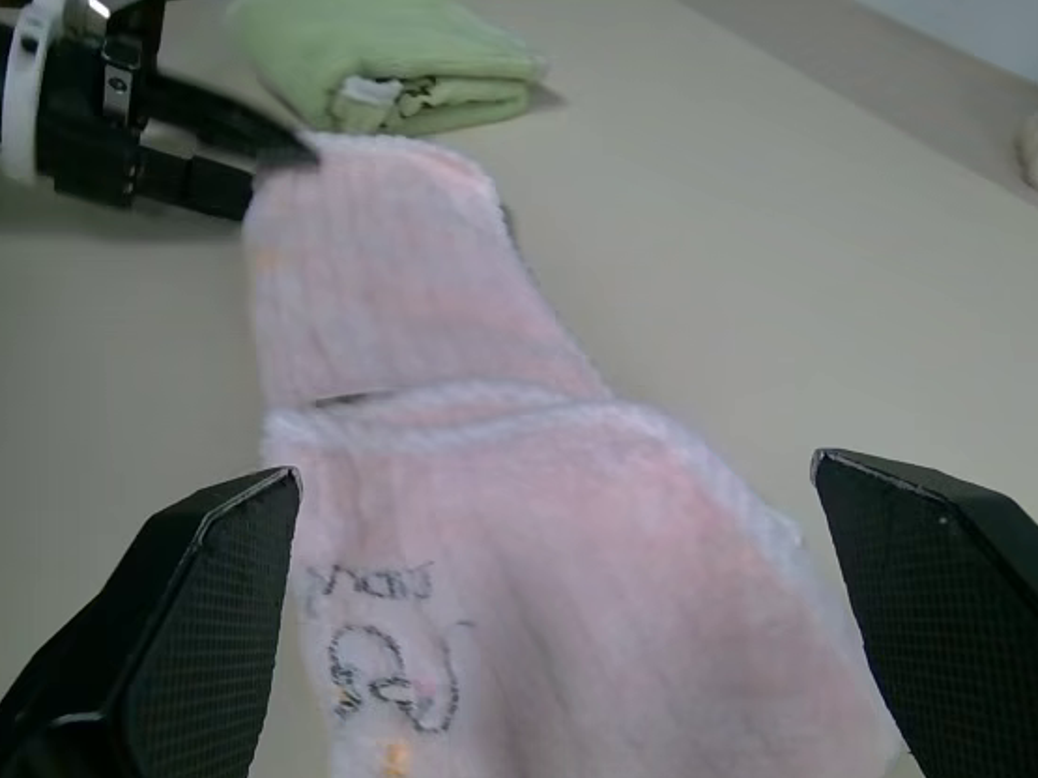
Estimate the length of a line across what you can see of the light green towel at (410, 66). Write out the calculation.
Physical span ≈ 16.3 cm
Edges: (255, 66), (543, 66)
Apparent span = 543 - 255 = 288 px
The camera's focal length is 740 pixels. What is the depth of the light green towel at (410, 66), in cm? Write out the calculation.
Depth = focal length * physical span / apparent span = 740 * 16.3 / 288 = 41.9 cm
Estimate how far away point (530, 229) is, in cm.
35.3
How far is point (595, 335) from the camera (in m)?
0.297
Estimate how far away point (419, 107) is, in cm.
41.3
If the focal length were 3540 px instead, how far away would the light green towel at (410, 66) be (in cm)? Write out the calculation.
Depth = focal length * physical span / apparent span = 3540 * 16.3 / 288 = 200.4 cm
